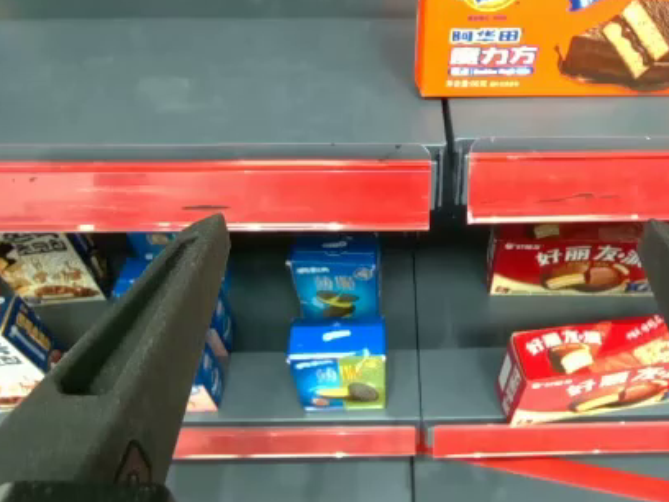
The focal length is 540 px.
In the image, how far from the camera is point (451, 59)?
25.5cm

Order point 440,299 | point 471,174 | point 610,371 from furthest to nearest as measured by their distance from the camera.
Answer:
point 440,299, point 610,371, point 471,174

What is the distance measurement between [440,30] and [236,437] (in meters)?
0.451

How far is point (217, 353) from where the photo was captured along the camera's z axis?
1.881 ft

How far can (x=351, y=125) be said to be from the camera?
0.876ft

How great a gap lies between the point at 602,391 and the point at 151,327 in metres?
0.483

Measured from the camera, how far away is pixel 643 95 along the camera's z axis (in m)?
0.260

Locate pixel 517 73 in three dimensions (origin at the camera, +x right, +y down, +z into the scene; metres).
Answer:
(0.091, -0.089, 0.257)

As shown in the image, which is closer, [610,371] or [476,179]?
[476,179]

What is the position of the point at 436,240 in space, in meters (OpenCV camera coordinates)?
(0.132, -0.014, 0.676)

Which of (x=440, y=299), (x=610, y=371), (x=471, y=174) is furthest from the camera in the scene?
(x=440, y=299)

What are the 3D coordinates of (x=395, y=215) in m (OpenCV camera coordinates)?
(0.031, -0.018, 0.267)

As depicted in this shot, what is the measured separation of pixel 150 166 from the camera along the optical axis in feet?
0.898

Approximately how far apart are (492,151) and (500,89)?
0.128 feet

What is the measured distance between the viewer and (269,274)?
25.81 inches

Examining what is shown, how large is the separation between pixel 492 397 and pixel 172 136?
41.8 cm

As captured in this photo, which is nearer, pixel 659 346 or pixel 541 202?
pixel 541 202

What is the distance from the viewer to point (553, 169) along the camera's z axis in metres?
0.246

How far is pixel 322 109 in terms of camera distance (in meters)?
0.278

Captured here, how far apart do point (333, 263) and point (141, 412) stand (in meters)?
0.450

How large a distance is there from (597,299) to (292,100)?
1.554ft

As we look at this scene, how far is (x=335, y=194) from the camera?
0.265m
